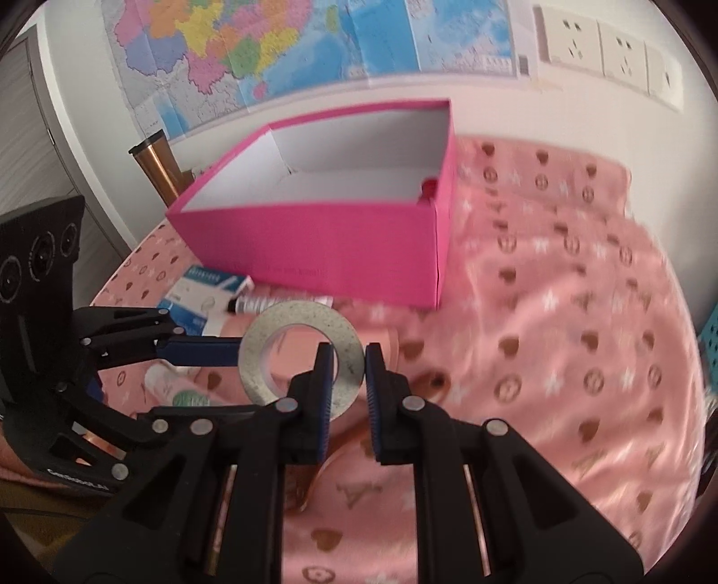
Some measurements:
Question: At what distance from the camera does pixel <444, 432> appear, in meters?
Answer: 0.07 m

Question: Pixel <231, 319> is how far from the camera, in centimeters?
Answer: 23 cm

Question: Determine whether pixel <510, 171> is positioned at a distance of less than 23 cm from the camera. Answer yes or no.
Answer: no

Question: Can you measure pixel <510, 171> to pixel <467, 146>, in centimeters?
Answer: 7 cm

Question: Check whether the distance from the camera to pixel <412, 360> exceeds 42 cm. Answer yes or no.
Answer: no

